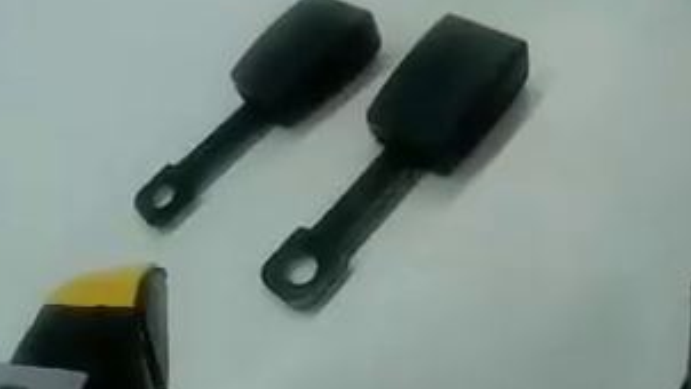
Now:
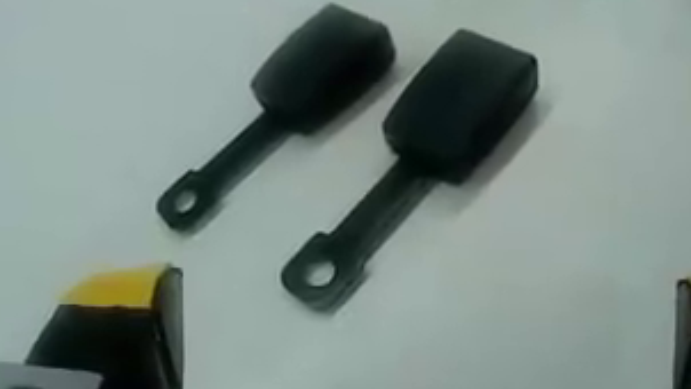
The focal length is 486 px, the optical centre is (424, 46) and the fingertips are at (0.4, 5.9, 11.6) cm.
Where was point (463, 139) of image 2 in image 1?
[451, 127]
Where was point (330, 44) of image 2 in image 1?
[313, 33]
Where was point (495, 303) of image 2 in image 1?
[487, 298]
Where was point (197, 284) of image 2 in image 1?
[180, 283]
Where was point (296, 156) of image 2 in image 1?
[277, 149]
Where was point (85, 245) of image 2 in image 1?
[68, 242]
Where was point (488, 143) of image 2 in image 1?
[477, 132]
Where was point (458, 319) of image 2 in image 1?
[449, 316]
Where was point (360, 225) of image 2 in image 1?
[343, 219]
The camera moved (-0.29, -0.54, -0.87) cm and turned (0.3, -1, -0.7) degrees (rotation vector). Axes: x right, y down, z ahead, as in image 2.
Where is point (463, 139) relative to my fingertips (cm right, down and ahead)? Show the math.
In image 1: (451, 127)
Lens distortion: small
With the camera's turn undone = (451, 127) rotated by (-0.3, 1, 0.7) degrees = (459, 130)
Disparity in y = 130 - 139 = -9 px, too small to triangulate
Estimated depth ≈ 21.2 cm
Right of the camera = (x - centre x) · depth / focal length = (463 - 424) · 21.2 / 486 = 1.7 cm
Down from the camera = (y - centre y) · depth / focal length = (139 - 46) · 21.2 / 486 = 4.1 cm
Offset = (right, down, depth) - fingertips = (1.7, 4.1, 21.2) - (0.4, 5.9, 11.6) = (1.3, -1.8, 9.6) cm
Would the fingertips close on that exact spot? no
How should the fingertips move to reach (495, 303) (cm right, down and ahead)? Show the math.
In image 1: (487, 298)
Lens distortion: too large to triangulate
Estimated depth ≈ 17.7 cm
Right of the camera ≈ 2.9 cm
Down from the camera ≈ 10.4 cm
Offset = (right, down, depth) - fingertips = (2.9, 10.4, 17.7) - (0.4, 5.9, 11.6) = (2.5, 4.5, 6.1) cm
Would the fingertips close on that exact spot? no
